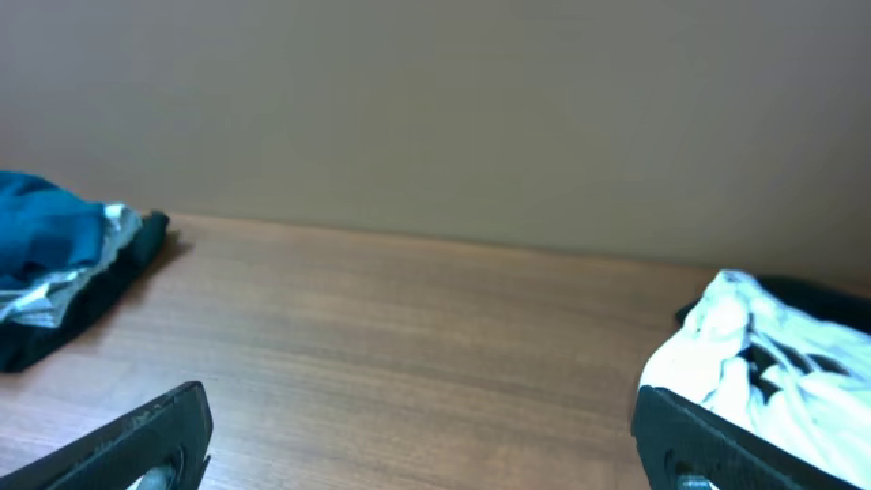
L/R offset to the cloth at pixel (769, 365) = 306 millimetres to the right
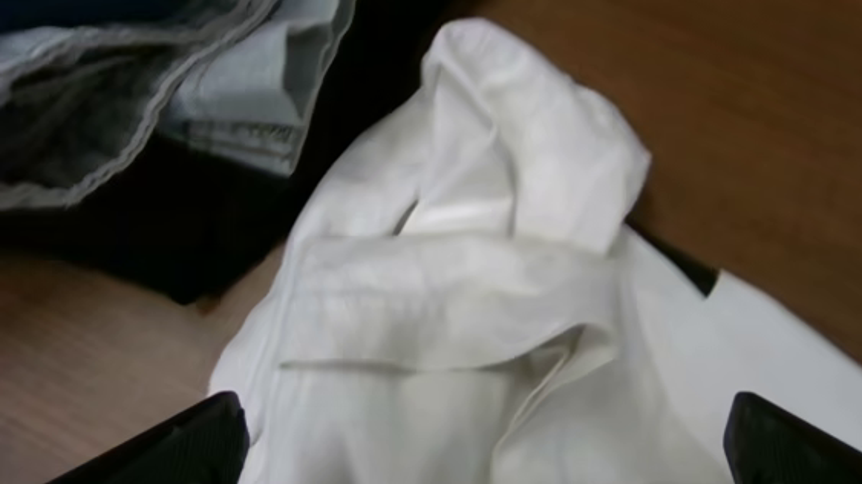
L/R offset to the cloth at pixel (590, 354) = 35 millimetres to the right
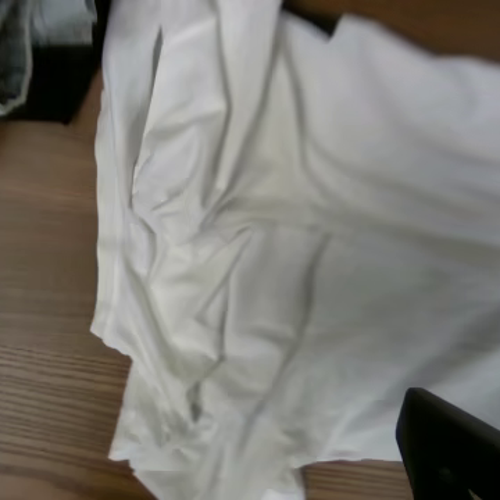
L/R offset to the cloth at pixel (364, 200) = 136 millimetres to the right
